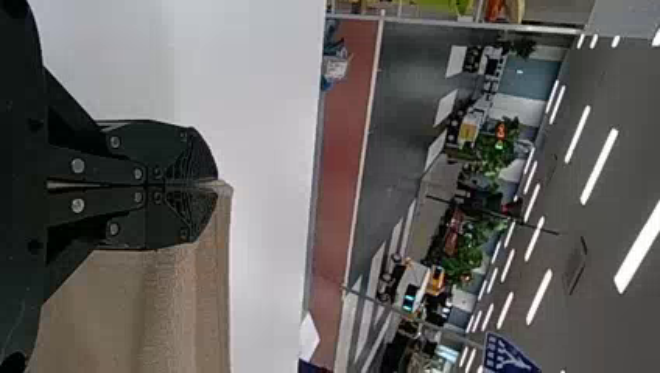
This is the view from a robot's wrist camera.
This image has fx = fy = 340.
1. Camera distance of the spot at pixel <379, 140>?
141.6 inches.
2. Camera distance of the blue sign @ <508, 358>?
119.4 inches.
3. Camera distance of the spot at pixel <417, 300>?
218.5 inches.
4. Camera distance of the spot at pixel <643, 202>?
143.4 inches.
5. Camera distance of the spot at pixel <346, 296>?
158.9 inches.
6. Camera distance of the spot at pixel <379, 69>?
121.1 inches.
